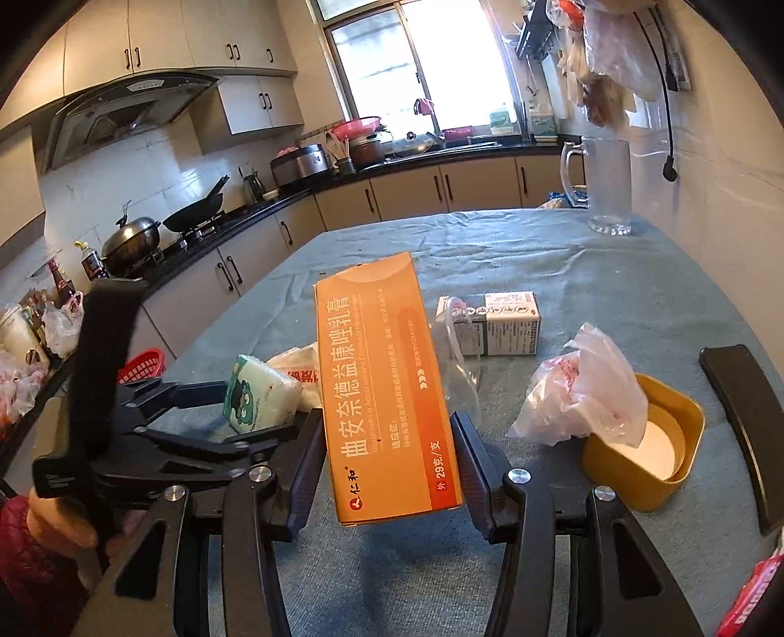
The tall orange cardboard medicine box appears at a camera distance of 10.9 centimetres.
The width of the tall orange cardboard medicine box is 4.5 centimetres.
